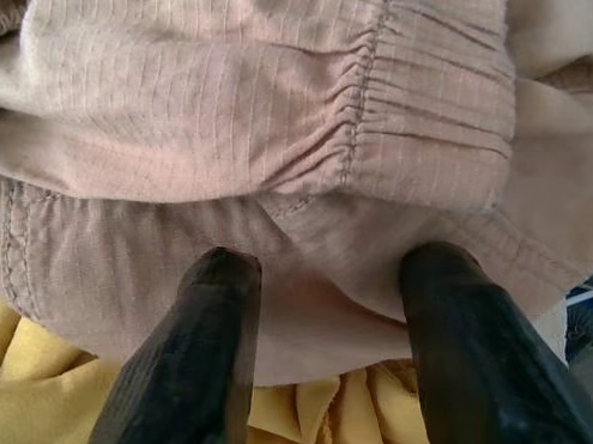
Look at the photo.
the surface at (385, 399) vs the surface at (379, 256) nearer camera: the surface at (379, 256)
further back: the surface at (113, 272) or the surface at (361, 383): the surface at (361, 383)
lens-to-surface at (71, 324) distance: 10.6cm
